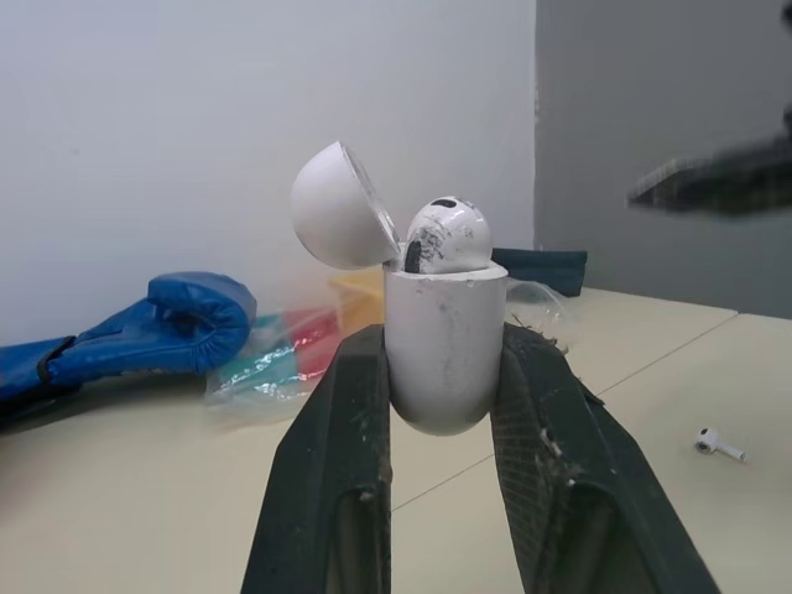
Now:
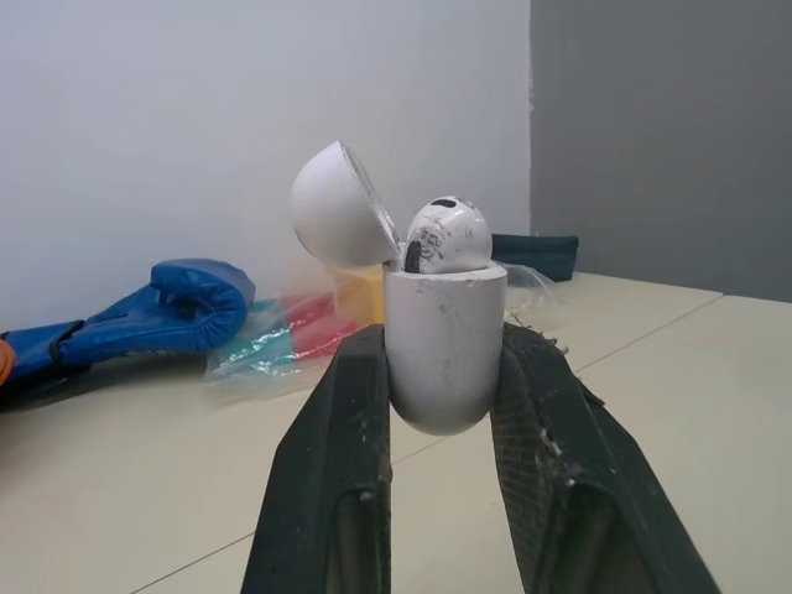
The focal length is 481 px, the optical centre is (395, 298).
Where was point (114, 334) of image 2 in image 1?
[108, 353]
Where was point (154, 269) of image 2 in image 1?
[151, 283]
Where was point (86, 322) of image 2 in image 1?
[77, 338]
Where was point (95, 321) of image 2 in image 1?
[87, 338]
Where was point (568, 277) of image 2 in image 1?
[577, 293]
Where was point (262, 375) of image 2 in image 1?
[267, 398]
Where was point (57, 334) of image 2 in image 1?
[46, 352]
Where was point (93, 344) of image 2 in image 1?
[85, 363]
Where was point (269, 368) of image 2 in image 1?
[274, 390]
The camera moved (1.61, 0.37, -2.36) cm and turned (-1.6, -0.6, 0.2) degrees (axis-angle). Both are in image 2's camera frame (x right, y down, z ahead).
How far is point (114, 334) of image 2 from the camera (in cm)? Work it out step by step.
Match in image 1: (108, 353)
Lens distortion: small
Corrected for the turn = (108, 353) rotated by (1.6, 0.6, -0.2) degrees = (116, 340)
Parallax in y = 340 - 334 = 6 px, too small to triangulate
Depth ≈ 49.8 cm
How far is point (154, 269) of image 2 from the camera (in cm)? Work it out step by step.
Match in image 1: (151, 283)
Lens distortion: small
Corrected for the turn = (151, 283) rotated by (1.6, 0.6, -0.2) degrees = (157, 270)
Parallax in x = 157 - 154 = 3 px, too small to triangulate
Depth ≈ 52.5 cm
